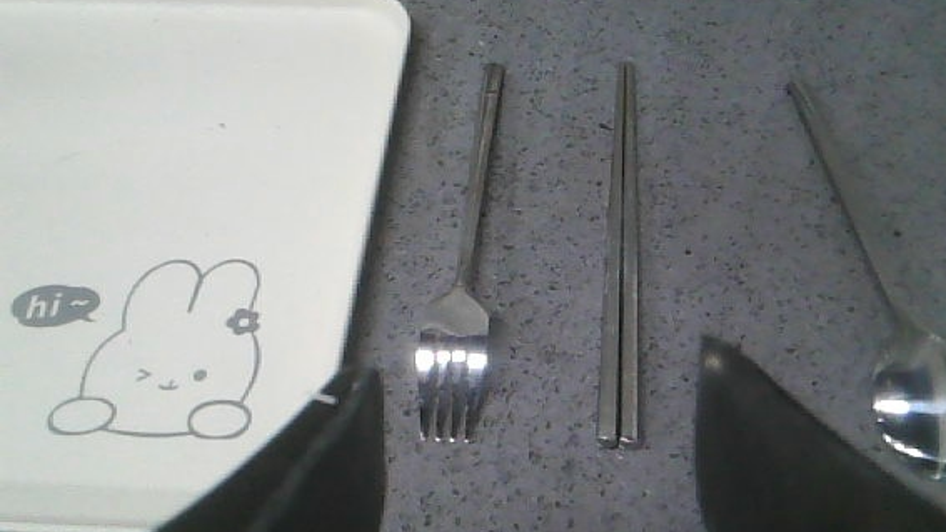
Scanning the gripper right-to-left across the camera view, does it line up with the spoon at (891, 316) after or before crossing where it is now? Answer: before
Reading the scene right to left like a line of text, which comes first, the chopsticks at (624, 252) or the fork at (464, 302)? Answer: the chopsticks
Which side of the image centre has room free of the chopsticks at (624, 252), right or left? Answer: left
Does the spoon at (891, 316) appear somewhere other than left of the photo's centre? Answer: yes
